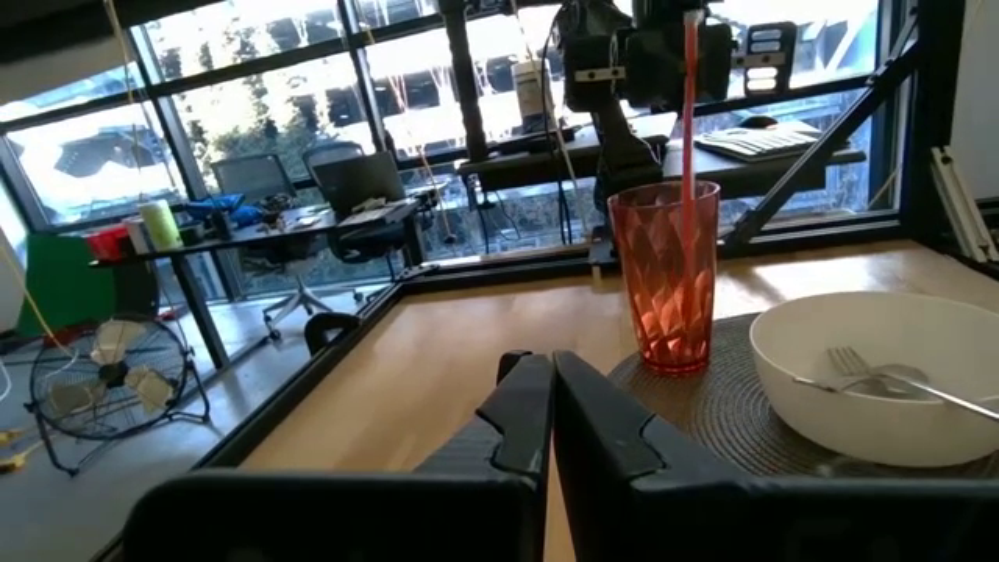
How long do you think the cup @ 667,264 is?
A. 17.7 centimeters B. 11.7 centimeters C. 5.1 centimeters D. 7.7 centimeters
A
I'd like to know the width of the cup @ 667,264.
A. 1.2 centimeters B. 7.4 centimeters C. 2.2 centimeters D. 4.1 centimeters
B
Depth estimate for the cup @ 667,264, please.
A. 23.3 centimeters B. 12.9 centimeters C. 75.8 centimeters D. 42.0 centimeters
D
